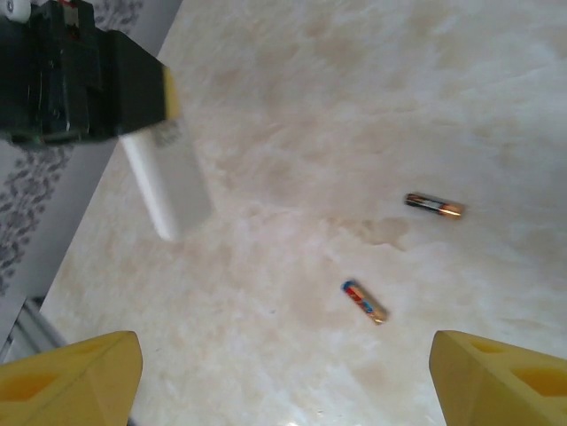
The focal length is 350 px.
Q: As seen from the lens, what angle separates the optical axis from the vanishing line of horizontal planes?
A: Roughly 51°
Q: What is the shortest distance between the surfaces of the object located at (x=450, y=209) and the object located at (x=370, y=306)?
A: Roughly 7.7 centimetres
